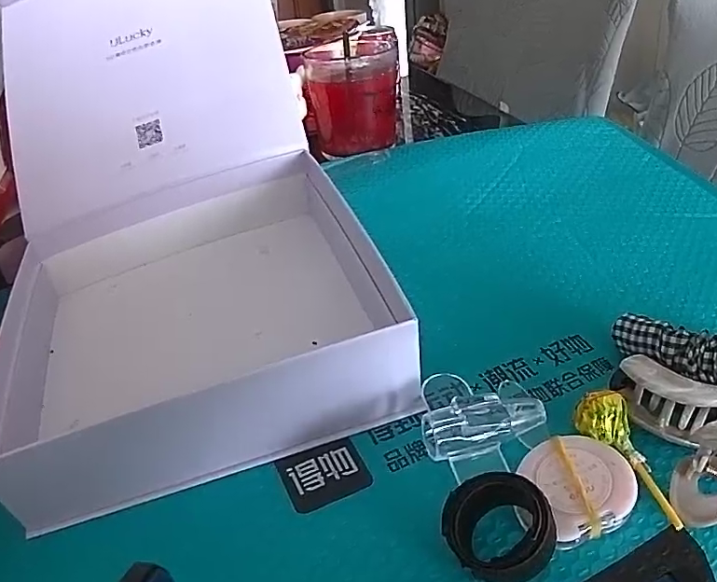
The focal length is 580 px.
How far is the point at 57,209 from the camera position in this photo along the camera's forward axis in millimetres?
380

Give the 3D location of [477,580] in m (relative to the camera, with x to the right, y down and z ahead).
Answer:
(0.047, 0.113, 0.201)

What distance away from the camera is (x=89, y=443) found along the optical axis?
0.733ft

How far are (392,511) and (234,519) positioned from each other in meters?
0.07

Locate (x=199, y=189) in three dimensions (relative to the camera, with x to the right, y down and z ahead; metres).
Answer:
(-0.115, -0.076, 0.404)

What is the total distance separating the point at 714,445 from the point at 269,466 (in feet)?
0.65

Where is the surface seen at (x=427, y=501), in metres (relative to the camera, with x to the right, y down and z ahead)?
(0.030, 0.091, 0.235)

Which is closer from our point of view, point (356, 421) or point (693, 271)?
point (356, 421)

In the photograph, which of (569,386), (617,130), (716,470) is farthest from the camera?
(617,130)

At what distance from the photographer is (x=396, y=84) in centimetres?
50.7

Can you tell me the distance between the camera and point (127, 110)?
15.41 inches

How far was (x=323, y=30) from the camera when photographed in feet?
1.96

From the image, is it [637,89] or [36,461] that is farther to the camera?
[637,89]

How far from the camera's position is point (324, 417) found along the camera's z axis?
0.854 ft

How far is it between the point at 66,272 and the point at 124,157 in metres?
0.10

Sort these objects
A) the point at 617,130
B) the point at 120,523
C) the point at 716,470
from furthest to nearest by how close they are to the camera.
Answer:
the point at 617,130
the point at 120,523
the point at 716,470

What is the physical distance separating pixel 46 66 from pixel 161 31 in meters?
0.10

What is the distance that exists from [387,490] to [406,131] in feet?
1.44

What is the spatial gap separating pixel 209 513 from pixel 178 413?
0.05 m

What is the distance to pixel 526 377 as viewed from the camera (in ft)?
0.94

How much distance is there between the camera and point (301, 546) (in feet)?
0.74

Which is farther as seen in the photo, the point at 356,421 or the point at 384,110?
the point at 384,110

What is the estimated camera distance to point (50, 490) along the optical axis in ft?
0.75
